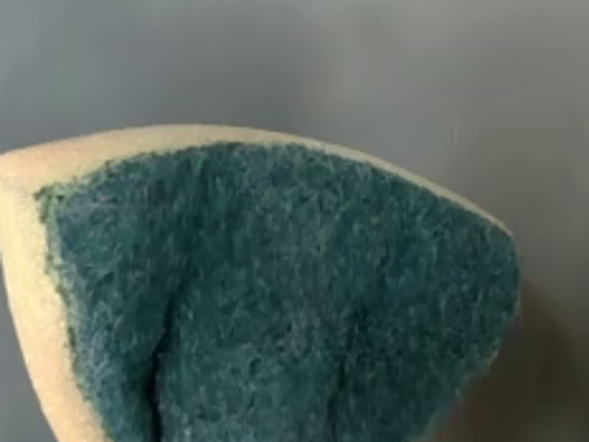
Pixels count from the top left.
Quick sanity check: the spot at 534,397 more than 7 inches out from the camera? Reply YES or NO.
NO

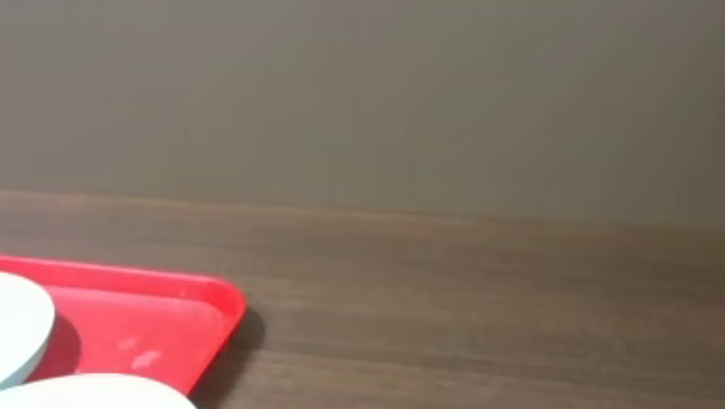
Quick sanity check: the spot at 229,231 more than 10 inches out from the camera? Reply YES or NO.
YES

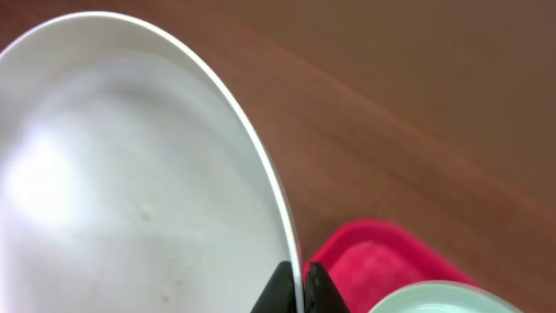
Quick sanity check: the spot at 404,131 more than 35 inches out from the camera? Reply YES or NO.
NO

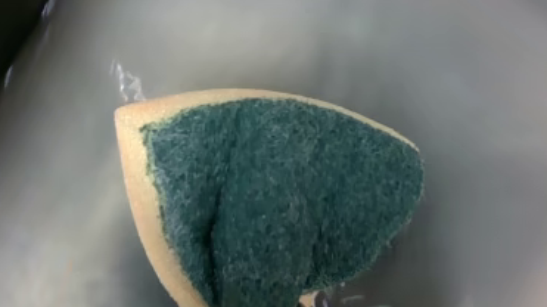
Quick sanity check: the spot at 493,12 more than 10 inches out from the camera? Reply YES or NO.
NO

